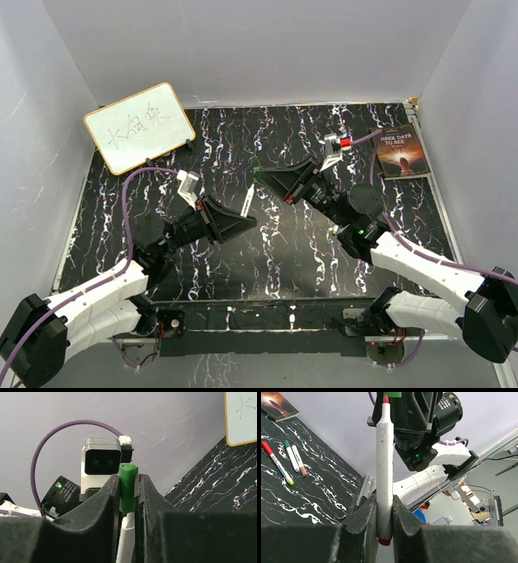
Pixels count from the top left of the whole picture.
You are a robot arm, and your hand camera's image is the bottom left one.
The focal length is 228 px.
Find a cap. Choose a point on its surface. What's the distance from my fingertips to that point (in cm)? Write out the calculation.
Where the fingertips would meet: pixel (128, 478), depth ≈ 14.9 cm
Cap: pixel (126, 486), depth ≈ 14.2 cm
Ahead = object depth - fingertip depth = 14.2 - 14.9 = -0.7 cm
Right of the fingertips ≈ -0.1 cm
Down from the fingertips ≈ 0.4 cm
Total distance = sqrt(ahead^2 + right^2 + down^2) = sqrt((-0.7)^2 + (-0.1)^2 + 0.4^2) = 0.8 cm
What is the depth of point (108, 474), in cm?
28.1
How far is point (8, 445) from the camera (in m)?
0.67
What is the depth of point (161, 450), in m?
0.77
